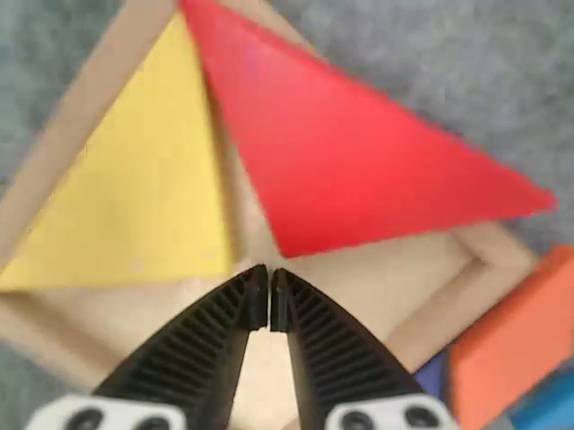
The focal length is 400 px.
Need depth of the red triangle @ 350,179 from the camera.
Estimated at 9.8 centimetres.
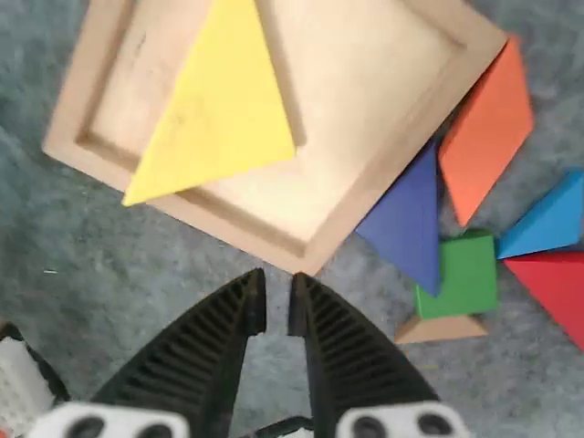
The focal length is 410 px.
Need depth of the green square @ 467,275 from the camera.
Estimated at 17.9 centimetres.
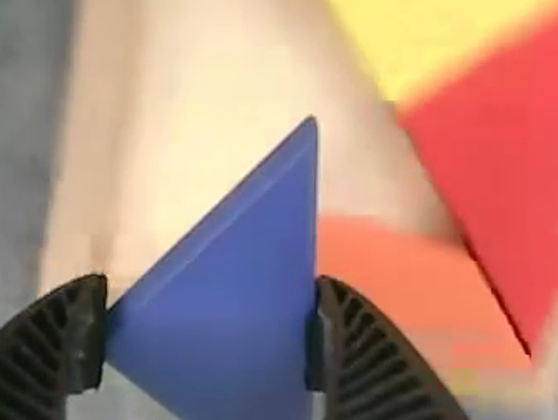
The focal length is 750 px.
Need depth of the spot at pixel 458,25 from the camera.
Estimated at 14.4 centimetres.
